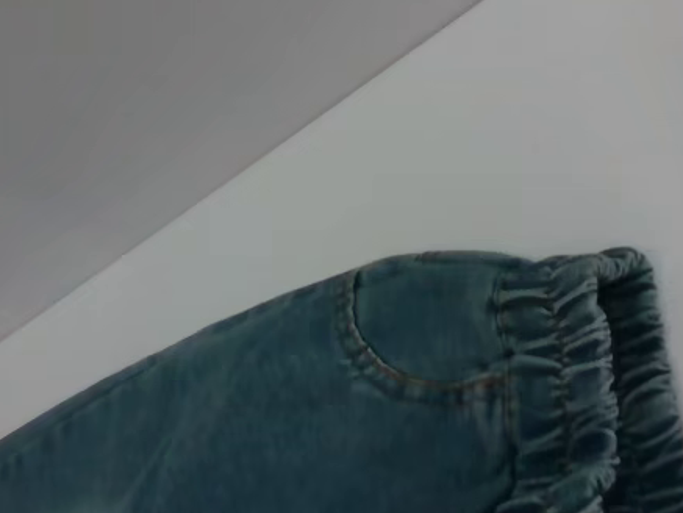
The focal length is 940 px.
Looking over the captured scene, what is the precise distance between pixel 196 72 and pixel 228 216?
9.4cm

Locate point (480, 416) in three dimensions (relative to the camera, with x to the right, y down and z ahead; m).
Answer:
(0.050, 0.058, 0.346)

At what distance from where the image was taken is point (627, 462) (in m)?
0.312

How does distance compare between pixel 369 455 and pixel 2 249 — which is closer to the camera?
pixel 369 455

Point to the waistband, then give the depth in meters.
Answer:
[588,434], 0.308 meters

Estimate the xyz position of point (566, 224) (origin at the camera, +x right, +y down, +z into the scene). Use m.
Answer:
(0.087, -0.013, 0.369)

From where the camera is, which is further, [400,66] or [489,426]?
[400,66]

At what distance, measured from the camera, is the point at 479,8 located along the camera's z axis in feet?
1.479

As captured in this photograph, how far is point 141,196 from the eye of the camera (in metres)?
0.544

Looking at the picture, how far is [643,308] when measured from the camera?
13.10 inches

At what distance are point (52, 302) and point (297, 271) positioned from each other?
228mm

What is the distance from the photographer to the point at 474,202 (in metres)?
0.406

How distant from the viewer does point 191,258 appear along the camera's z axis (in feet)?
1.765

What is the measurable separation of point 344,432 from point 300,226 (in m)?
0.129

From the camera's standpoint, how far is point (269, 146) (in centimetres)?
52.2

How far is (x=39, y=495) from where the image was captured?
525mm

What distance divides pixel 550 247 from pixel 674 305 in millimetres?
58
